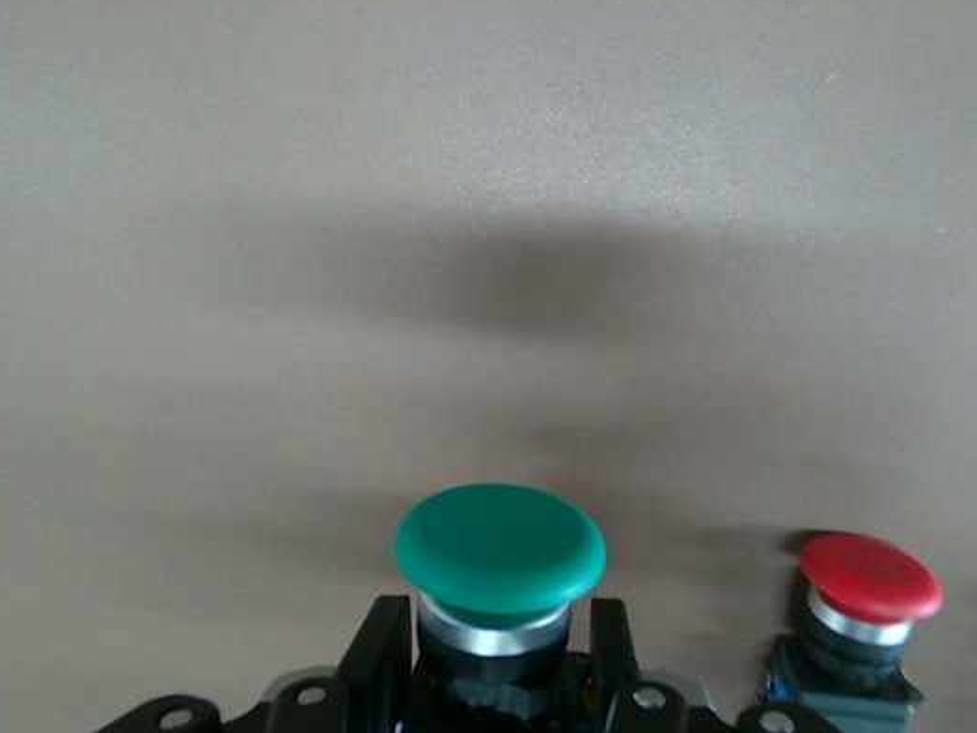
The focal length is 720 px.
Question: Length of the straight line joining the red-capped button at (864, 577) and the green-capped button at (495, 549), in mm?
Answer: 126

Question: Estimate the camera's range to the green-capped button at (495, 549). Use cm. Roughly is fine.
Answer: 13

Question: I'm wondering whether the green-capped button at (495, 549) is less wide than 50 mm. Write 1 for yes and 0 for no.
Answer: 1

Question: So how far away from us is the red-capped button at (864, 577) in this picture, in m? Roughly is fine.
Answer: 0.20

